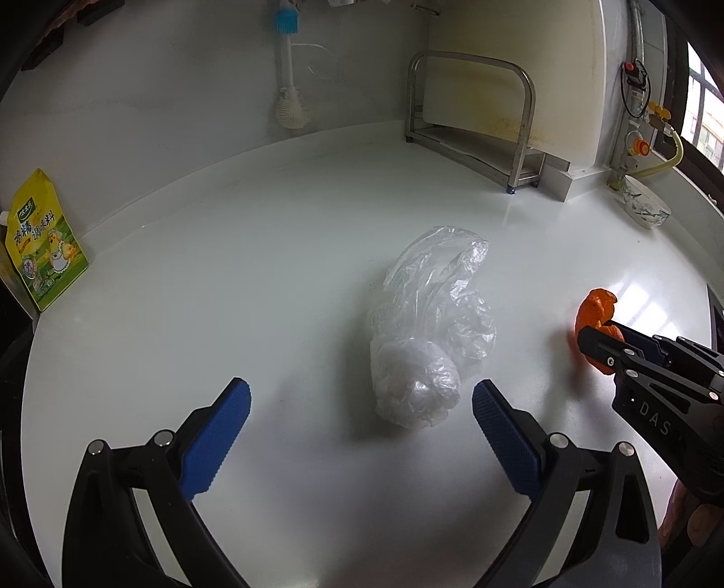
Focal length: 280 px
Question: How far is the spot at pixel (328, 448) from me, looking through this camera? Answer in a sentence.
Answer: The range from the camera to the spot at pixel (328, 448) is 12.6 centimeters.

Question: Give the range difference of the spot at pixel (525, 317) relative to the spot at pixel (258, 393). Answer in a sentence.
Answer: Subtracting the depth of the spot at pixel (258, 393) from that of the spot at pixel (525, 317) gives 3.0 centimeters.

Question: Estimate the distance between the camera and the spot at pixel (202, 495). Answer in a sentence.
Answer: The z-distance from the camera to the spot at pixel (202, 495) is 10.3 centimeters.

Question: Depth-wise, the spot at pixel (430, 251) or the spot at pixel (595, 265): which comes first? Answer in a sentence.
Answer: Of the spot at pixel (595, 265) and the spot at pixel (430, 251), the one nearer the lens is the spot at pixel (430, 251).

